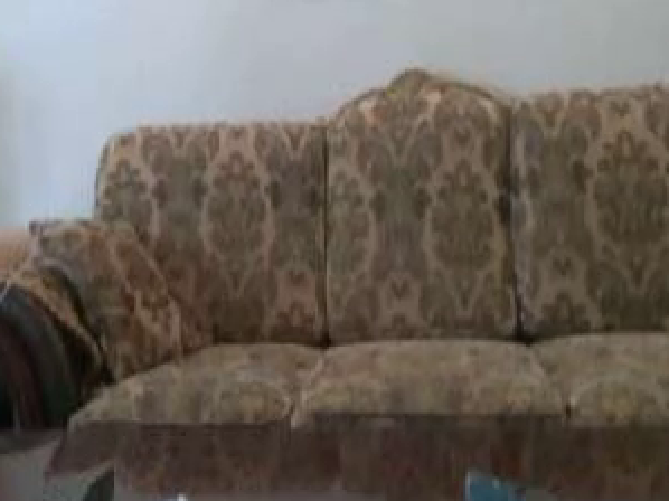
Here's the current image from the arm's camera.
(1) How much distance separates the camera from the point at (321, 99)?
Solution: ~2.46 m.
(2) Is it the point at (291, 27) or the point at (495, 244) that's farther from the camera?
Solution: The point at (291, 27).
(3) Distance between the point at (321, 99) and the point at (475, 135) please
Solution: ~0.56 m.
